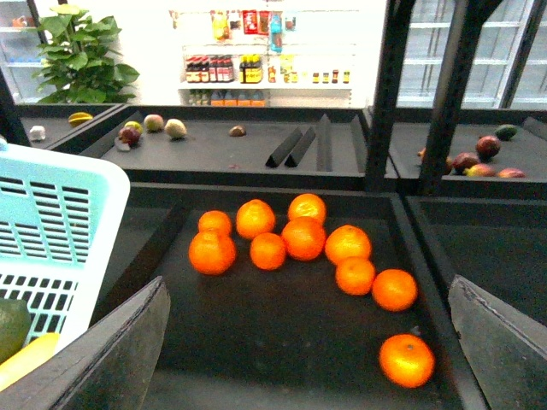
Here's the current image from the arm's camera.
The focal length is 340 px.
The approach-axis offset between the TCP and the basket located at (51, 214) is 26.3 centimeters.
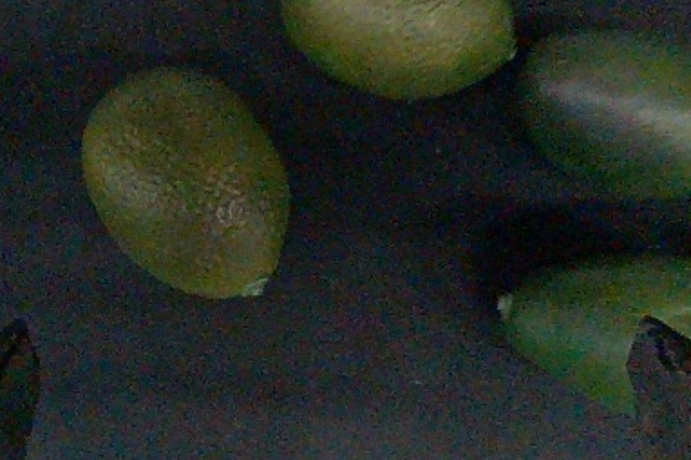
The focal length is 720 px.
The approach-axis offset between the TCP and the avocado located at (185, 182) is 11.9 centimeters.
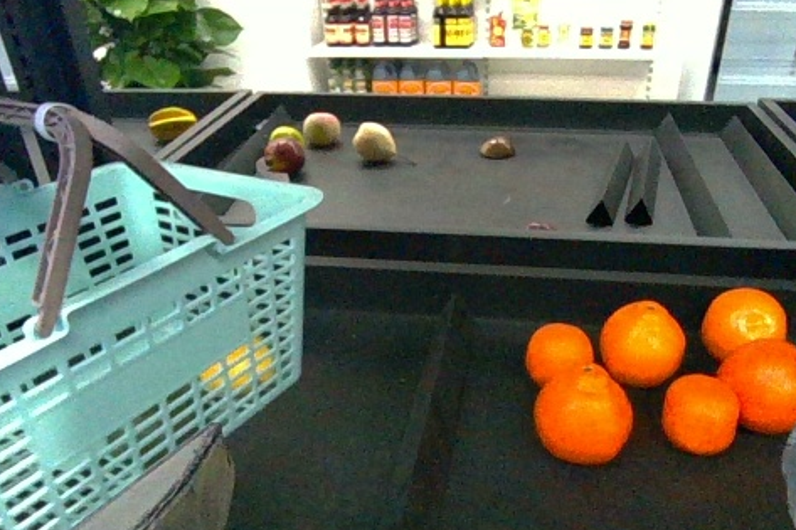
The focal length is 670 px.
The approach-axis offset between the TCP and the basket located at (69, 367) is 25.1 centimeters.
